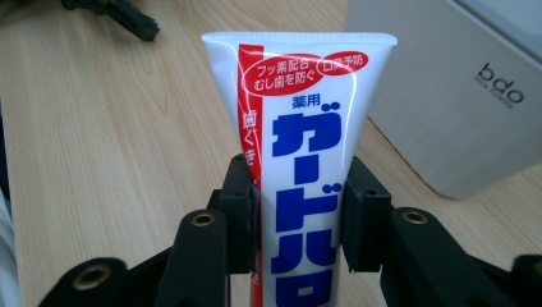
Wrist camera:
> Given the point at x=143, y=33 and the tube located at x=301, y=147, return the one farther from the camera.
the point at x=143, y=33
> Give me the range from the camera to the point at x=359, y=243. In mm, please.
76 millimeters
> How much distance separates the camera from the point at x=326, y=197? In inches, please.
3.2 inches
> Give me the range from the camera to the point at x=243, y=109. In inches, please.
3.0 inches
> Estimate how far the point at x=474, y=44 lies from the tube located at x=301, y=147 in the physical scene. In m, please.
0.098 meters
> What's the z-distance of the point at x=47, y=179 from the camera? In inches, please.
8.2 inches
